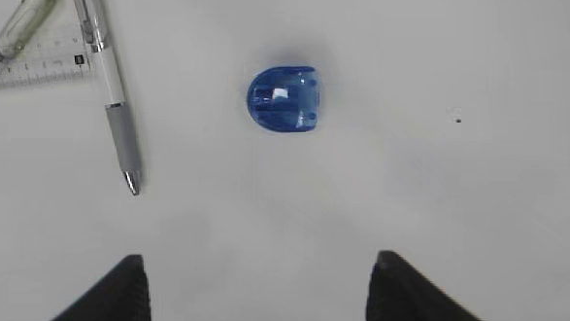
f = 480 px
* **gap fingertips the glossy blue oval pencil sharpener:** 15 cm
